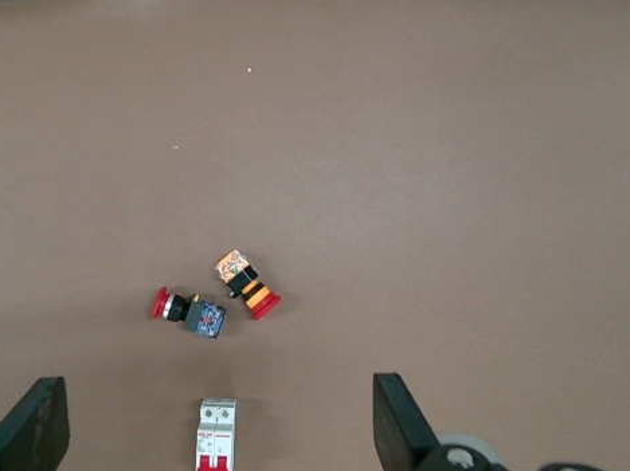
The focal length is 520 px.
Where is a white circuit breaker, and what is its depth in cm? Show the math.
Location: (214, 460)
Edges: (198, 439), (233, 441)
Size in the image = sqrt((233 - 198)^2 + (441 - 439)^2) = 35 px
True size: about 3.5 cm
Distance = focal length * true size / size in the image = 520 * 3.5 / 35 = 52.0 cm
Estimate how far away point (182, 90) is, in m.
0.625
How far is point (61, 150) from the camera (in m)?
0.620
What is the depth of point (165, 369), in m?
0.590
